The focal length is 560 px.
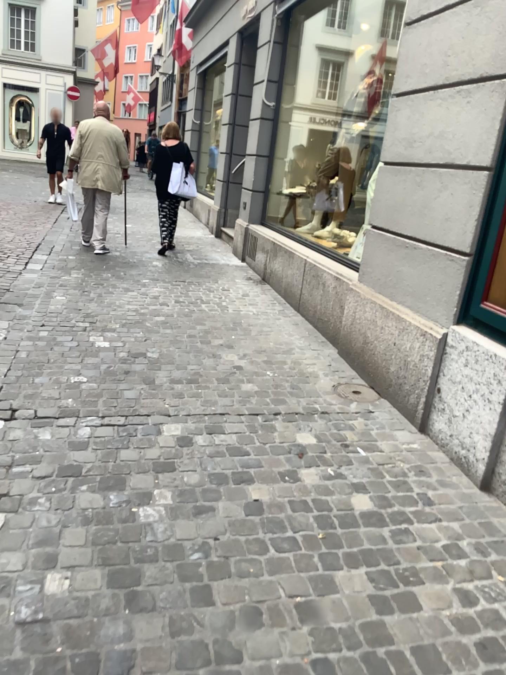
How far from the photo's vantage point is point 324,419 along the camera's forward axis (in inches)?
119

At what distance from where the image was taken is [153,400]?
3025mm

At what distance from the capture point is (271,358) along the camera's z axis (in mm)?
3842

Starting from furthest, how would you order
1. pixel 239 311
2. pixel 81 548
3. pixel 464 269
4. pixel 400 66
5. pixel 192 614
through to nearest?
pixel 239 311
pixel 400 66
pixel 464 269
pixel 81 548
pixel 192 614

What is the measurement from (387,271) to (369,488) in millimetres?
1545

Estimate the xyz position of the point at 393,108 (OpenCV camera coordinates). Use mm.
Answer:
(872, -1376, 3467)

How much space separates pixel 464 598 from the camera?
6.04ft

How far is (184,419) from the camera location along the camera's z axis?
2.87 m

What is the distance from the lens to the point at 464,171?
2775 millimetres

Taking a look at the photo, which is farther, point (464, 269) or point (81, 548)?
point (464, 269)

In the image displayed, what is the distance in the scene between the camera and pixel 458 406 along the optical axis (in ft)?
8.83

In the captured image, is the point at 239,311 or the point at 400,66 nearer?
the point at 400,66

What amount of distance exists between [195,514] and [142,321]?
92.8 inches

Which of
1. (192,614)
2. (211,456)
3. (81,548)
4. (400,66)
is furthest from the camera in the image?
(400,66)

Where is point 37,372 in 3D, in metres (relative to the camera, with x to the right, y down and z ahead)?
(-1.24, 0.24, 3.21)

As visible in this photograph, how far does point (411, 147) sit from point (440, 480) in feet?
6.21

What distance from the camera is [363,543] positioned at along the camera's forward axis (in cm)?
206

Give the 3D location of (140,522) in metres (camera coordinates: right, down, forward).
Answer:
(-0.41, 0.70, 2.05)

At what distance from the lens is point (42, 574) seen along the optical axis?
176 cm

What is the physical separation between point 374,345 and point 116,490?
6.33 feet

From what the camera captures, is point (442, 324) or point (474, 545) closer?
point (474, 545)

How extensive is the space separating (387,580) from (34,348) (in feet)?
8.46

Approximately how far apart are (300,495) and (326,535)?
0.25 meters
